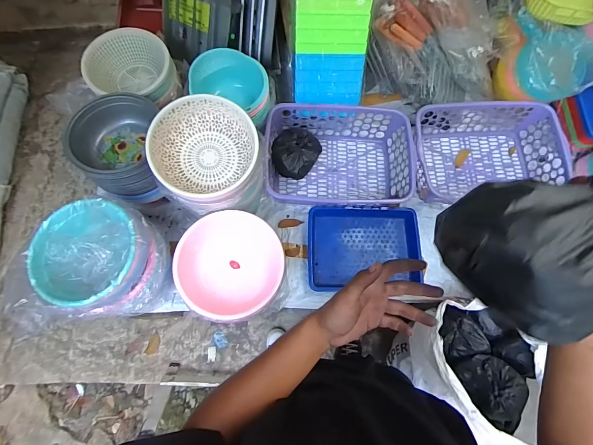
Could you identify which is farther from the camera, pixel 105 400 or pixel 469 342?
pixel 105 400

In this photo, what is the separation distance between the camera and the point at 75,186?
4.481 ft

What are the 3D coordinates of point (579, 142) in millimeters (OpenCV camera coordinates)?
(920, -261, 1048)

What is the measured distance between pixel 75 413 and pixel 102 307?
757 millimetres

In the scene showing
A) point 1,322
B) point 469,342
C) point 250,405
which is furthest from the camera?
point 1,322

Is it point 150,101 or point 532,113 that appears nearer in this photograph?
point 150,101

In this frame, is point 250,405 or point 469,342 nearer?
point 250,405

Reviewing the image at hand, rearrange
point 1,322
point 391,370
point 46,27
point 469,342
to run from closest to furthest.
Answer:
1. point 391,370
2. point 469,342
3. point 1,322
4. point 46,27

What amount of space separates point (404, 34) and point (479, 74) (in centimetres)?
32.5

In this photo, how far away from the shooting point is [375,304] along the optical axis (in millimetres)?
429

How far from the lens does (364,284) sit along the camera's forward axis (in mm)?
374

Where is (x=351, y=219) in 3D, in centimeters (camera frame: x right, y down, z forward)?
(17.6, -1.0, 103.2)

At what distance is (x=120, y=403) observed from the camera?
1.193 metres

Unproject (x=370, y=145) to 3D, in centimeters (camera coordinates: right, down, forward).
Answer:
(25.9, -26.7, 112.6)

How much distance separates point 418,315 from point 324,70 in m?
0.799

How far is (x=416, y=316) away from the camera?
1.391 ft

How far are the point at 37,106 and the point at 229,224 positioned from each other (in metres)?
1.192

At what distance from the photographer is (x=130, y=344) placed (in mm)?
1250

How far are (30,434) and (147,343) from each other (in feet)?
1.442

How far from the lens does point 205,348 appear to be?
50.52 inches

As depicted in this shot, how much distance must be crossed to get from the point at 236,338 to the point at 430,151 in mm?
1023

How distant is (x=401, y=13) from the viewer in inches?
35.60

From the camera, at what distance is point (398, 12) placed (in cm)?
90.5
